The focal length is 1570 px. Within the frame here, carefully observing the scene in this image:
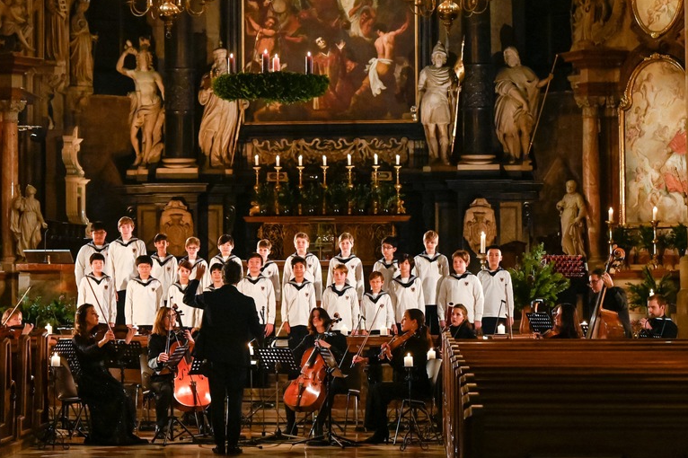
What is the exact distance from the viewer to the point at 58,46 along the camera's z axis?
87.9 feet

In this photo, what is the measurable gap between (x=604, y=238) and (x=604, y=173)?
110 centimetres

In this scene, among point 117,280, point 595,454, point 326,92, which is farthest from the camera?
point 326,92

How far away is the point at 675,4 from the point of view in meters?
22.9

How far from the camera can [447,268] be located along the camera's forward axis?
20170 millimetres

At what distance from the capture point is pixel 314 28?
95.5 ft

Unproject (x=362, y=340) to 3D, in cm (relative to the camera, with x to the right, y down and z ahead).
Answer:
(19, 116, 1640)

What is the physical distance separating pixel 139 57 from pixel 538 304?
10.7 metres

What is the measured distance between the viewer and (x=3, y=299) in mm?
23802

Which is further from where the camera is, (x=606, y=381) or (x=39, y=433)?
(x=39, y=433)

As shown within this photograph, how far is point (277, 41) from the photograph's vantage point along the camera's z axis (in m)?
29.1

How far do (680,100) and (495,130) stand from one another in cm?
534

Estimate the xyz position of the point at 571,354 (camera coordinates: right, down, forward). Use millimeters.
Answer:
(1697, 933, 11788)

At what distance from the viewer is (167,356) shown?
13945 mm

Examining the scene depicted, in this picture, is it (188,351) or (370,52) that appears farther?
(370,52)

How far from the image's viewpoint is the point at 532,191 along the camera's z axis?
28298 mm

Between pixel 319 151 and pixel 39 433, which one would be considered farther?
pixel 319 151

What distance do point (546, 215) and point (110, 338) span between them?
1545cm

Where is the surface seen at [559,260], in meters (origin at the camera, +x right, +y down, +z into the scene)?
(2.93, 0.43, 21.50)

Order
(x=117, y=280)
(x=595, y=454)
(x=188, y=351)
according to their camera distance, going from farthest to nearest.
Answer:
(x=117, y=280), (x=188, y=351), (x=595, y=454)

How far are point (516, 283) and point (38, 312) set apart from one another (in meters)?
6.57

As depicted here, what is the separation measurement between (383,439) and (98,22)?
17.0m

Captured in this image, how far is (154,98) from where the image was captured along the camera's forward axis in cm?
2860
